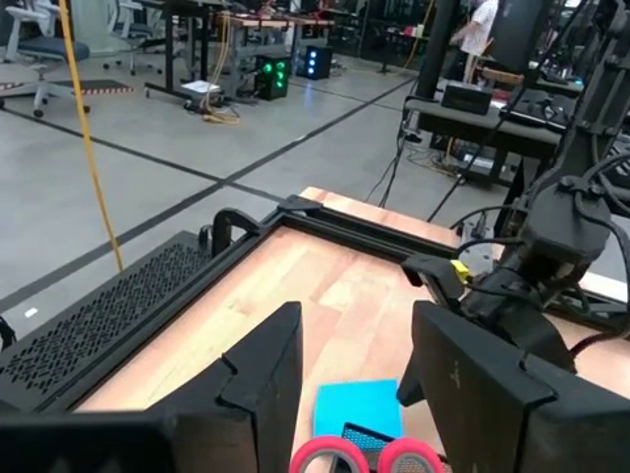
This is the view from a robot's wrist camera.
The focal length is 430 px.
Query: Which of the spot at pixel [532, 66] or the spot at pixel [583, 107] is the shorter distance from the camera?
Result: the spot at pixel [583, 107]
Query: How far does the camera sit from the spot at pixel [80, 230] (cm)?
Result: It's 211.9 centimeters away.
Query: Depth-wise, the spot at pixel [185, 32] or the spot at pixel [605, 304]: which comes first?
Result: The spot at pixel [605, 304] sits closer.
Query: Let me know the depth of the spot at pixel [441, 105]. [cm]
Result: Roughly 105.3 centimeters from the viewpoint.
